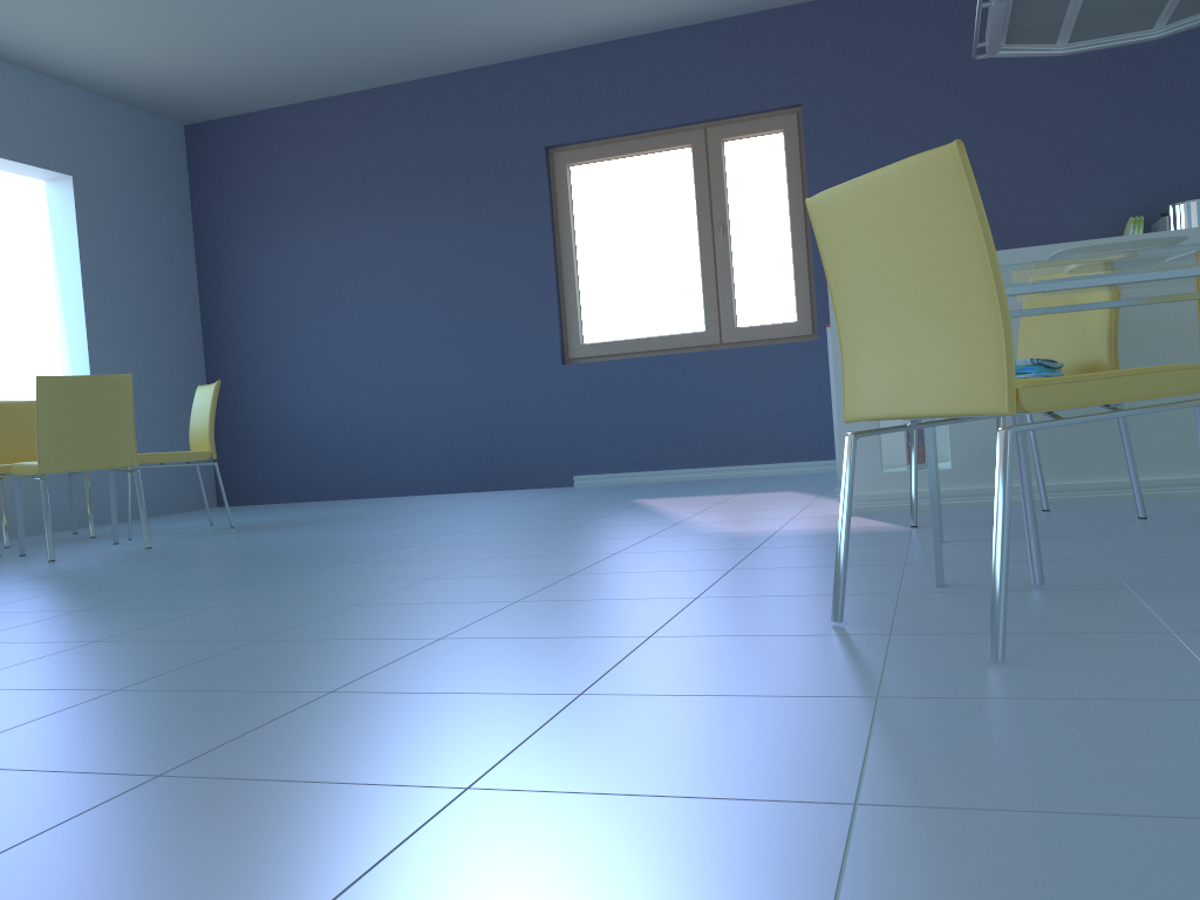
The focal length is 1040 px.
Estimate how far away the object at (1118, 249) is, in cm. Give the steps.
Edge pixels: (1049, 259), (1187, 235)
True span ~ 26.2 cm
Span in the image = sqrt((1187 - 1049)**2 + (259 - 235)**2) = 140 px
Distance from the camera = focal length * true span / span in the image = 1040 * 26.2 / 140 = 194.6 cm
